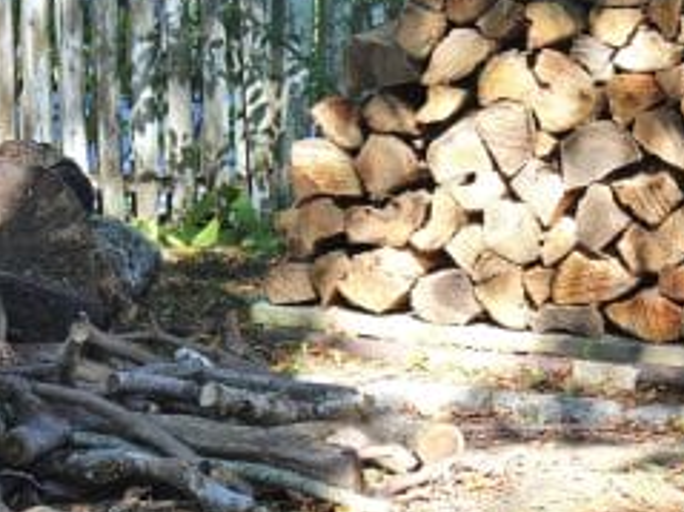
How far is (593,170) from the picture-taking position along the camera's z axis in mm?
8436

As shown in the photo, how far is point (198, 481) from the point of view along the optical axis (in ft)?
21.9

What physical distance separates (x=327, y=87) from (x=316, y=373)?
2.25 meters

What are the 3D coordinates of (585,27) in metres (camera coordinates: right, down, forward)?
(0.95, -0.90, 8.48)

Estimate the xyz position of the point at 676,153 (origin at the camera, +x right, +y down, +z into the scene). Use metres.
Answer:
(1.28, -0.40, 8.29)

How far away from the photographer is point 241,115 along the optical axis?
1067cm

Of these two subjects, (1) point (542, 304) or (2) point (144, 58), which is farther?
(2) point (144, 58)

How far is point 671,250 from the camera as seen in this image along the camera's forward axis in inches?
330

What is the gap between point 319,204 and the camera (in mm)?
9006

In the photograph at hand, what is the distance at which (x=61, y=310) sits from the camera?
829 cm

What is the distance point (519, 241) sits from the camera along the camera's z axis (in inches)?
339

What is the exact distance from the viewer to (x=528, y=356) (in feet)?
28.2

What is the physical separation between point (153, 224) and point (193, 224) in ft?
0.65

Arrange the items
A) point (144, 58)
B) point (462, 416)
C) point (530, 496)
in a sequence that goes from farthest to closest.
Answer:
point (144, 58), point (462, 416), point (530, 496)

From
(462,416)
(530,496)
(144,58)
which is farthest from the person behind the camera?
(144,58)

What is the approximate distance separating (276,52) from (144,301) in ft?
6.09

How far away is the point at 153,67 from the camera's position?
10.6 m

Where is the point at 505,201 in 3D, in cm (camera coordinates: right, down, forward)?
(65, -22, 866)

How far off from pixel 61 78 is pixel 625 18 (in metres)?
3.36

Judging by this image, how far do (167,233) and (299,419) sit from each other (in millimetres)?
3352

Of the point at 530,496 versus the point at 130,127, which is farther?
the point at 130,127

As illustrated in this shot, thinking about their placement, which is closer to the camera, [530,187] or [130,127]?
[530,187]

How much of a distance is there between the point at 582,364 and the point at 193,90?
3.12 meters
